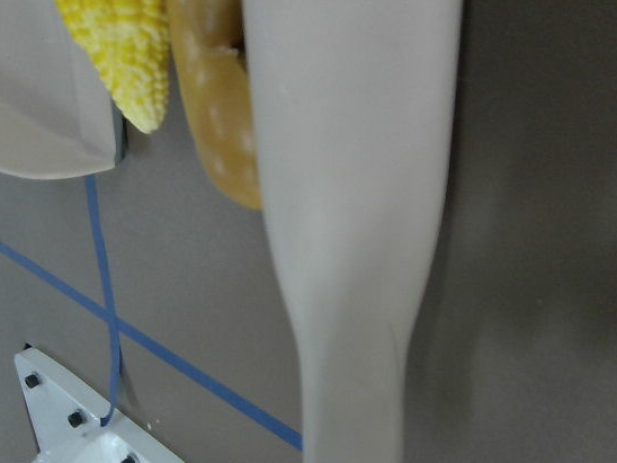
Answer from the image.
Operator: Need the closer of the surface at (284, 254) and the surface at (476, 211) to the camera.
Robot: the surface at (284, 254)
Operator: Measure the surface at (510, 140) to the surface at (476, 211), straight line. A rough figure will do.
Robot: 0.02 metres
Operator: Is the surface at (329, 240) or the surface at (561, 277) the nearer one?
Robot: the surface at (329, 240)
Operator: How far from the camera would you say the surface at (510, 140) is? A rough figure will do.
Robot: 0.14 metres
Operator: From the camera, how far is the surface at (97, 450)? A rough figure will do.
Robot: 0.34 metres
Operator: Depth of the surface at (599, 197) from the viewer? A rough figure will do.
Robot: 0.13 metres
